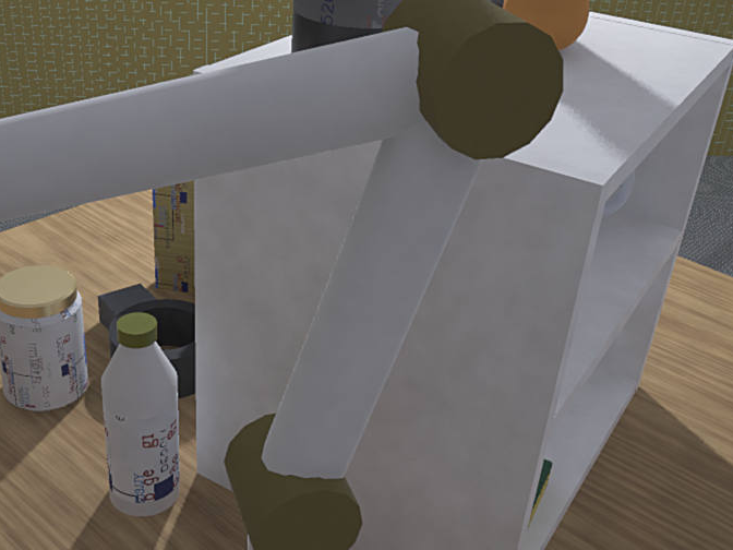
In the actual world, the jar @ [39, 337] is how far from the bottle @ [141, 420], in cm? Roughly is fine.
17 centimeters.
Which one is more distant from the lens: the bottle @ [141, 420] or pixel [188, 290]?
Pixel [188, 290].
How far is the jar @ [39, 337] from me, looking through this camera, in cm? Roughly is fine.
81 centimeters.
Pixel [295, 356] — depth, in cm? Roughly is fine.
68 centimeters.
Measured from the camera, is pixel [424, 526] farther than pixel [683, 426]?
No.
